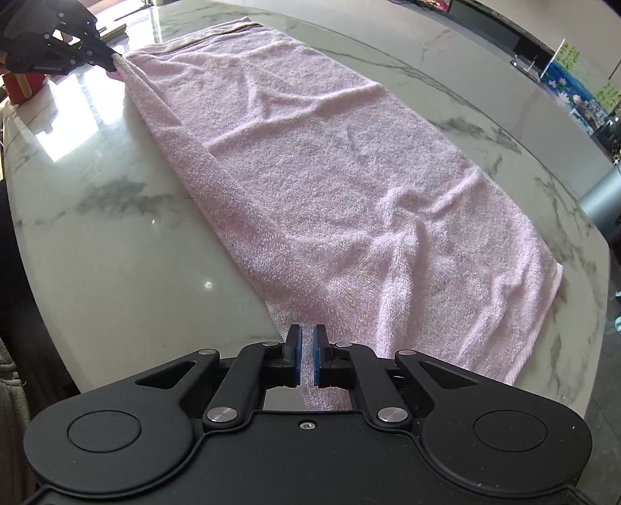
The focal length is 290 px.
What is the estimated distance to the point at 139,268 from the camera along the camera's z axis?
0.19m

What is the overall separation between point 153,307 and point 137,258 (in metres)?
0.04

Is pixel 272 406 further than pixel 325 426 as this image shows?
Yes

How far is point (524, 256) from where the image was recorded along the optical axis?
231 mm

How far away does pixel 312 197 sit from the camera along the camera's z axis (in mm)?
226

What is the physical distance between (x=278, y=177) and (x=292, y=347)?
16.3cm

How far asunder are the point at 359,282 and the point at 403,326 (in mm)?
44

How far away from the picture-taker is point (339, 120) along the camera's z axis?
10.69 inches

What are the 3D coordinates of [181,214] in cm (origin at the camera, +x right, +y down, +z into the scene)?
(-9.8, -3.6, 20.8)

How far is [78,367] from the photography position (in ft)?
0.49

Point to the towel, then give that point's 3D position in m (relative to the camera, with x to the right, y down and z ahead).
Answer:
(330, 186), at (0.018, -0.061, 0.233)

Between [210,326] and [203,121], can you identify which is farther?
[203,121]

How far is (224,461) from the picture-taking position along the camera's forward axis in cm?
4.3

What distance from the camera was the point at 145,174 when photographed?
8.70 inches

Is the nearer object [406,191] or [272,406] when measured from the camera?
[272,406]

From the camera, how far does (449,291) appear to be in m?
0.21

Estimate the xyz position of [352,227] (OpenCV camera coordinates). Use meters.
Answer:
(0.034, -0.026, 0.219)

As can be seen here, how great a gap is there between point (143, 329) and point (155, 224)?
8.2cm
